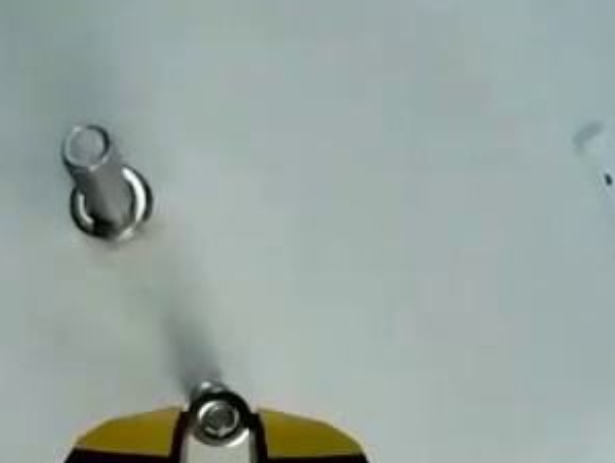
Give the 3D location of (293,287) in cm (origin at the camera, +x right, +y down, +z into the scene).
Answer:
(-0.6, 2.5, 20.1)

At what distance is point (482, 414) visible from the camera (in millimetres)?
205

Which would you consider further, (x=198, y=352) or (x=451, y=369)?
(x=451, y=369)

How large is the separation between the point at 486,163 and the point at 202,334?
0.195m

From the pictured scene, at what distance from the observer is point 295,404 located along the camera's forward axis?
184mm

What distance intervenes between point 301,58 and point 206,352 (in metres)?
0.174

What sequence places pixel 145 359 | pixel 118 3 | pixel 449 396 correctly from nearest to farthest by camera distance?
1. pixel 145 359
2. pixel 449 396
3. pixel 118 3

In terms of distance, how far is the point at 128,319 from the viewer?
177mm

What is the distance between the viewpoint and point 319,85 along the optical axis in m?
0.243

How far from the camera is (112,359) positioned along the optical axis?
6.68 inches

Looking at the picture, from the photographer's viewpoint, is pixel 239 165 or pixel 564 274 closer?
pixel 239 165

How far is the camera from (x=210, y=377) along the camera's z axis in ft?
0.586

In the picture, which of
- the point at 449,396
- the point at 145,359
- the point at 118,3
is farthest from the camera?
the point at 118,3

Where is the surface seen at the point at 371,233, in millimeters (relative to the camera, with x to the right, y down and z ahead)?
(32, 1, 220)

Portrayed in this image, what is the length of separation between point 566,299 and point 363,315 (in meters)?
0.147

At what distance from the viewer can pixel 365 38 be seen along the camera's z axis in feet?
0.874

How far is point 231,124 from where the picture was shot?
221 millimetres

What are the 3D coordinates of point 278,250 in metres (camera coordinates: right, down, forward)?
(-0.013, 0.009, 0.205)

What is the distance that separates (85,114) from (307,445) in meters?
0.196

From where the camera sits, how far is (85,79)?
0.687ft

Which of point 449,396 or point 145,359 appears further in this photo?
point 449,396

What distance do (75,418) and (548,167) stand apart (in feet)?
1.043

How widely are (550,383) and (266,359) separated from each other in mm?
173
